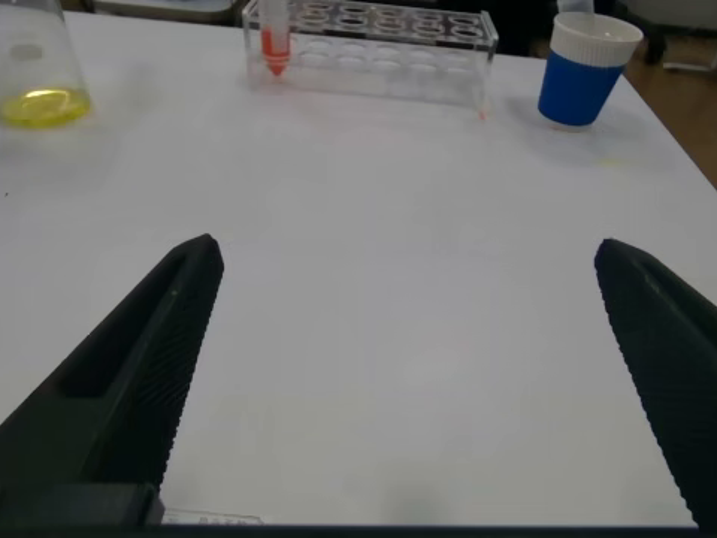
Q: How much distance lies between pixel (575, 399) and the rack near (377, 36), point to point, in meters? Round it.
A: Looks like 0.39 m.
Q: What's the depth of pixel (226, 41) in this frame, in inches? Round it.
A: Roughly 23 in.
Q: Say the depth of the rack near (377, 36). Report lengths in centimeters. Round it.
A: Depth: 48 cm.
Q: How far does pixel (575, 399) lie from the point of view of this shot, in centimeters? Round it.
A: Looks like 26 cm.
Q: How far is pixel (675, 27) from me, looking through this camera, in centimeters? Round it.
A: Roughly 309 cm from the viewpoint.
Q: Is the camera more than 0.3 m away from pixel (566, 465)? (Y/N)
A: N
